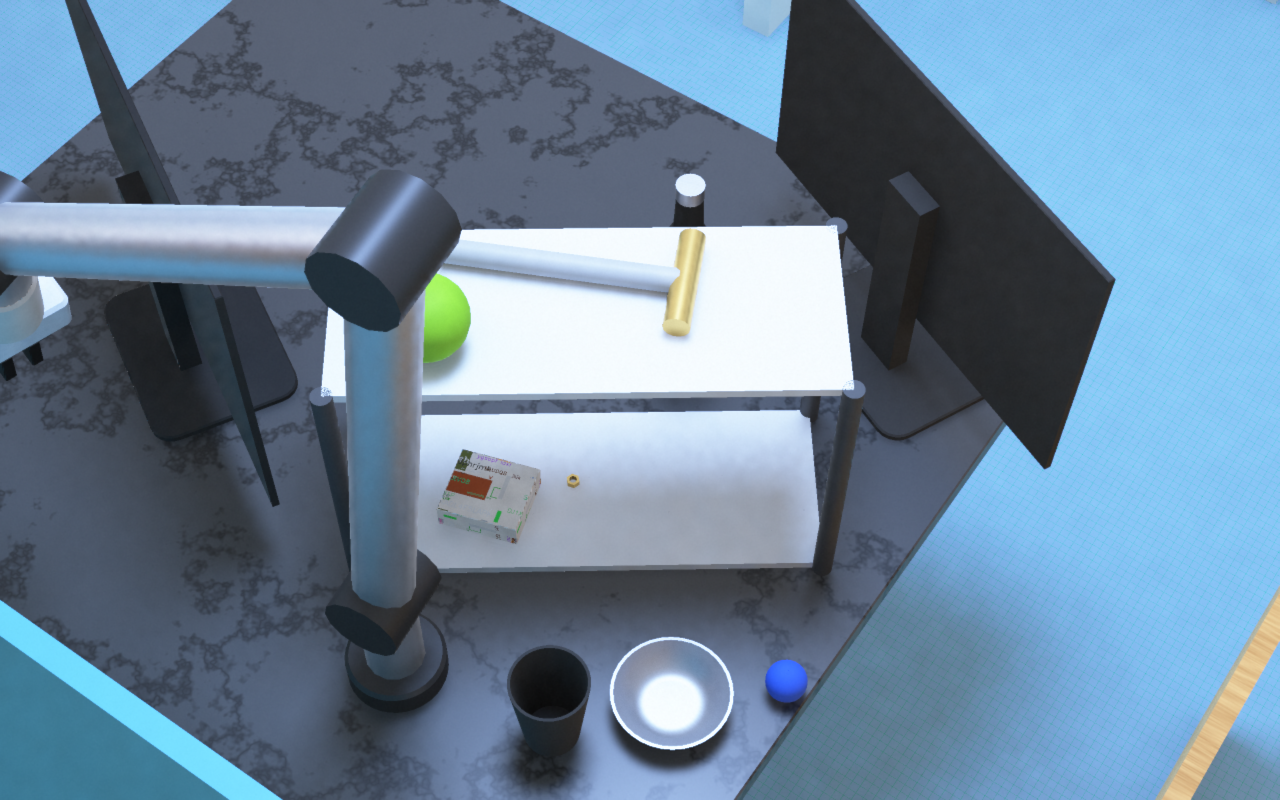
> I need the actual distance from the bowl at (x=671, y=693) to the hammer at (x=604, y=271), not the on-screen one. Use centimetres. Tell me briefly.
About 44 cm apart.
> For the log: distance between the monitor at (x=169, y=334) and the surface at (x=898, y=587) (centimetres)? Tell me briefly.
Around 122 cm.
> How far do you reckon the cup at (x=549, y=696) is from the surface at (x=799, y=697) (centimetres)? Tell me briefly.
Looks like 25 cm.
> Q: distance between the surface at (x=279, y=328) and the surface at (x=814, y=518) (centimetres)? Tell me briefly.
Somewhere around 65 cm.
> What's nearer the camera in this picture, the cup at (x=549, y=696) or the surface at (x=898, y=587)? Answer in a sentence.
The cup at (x=549, y=696) sits closer.
> What's the depth to the monitor at (x=169, y=334) (centimetres)? Tell me briefly.
Around 209 cm.
